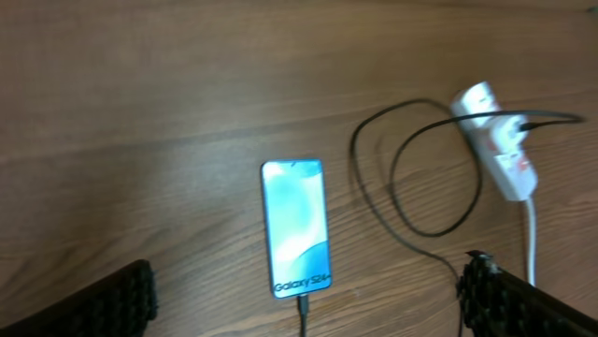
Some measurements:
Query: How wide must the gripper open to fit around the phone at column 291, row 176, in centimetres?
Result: 7.4 centimetres
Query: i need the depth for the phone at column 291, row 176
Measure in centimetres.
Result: 36.0 centimetres
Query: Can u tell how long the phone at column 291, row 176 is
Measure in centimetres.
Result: 15.7 centimetres
